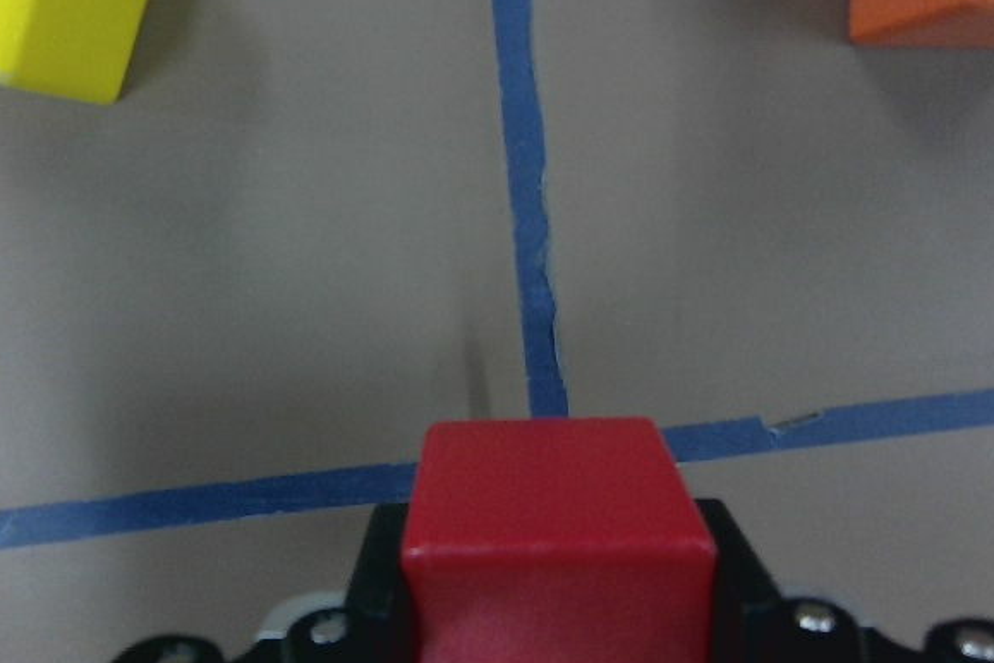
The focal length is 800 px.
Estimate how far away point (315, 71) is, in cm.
19.2
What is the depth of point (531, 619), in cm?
13.2
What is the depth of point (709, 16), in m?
0.195
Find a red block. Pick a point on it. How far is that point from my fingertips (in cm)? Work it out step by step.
Where the fingertips would meet: pixel (545, 544), depth: about 16.0 cm
Red block: pixel (560, 548), depth: about 12.9 cm
Forward = object depth - fingertip depth = 12.9 - 16.0 = -3.1 cm
Right of the fingertips: about 0.0 cm
Down from the fingertips: about -1.0 cm
Straight-line distance = sqrt(forward^2 + right^2 + down^2) = sqrt((-3.1)^2 + 0.0^2 + (-1.0)^2) = 3.3 cm
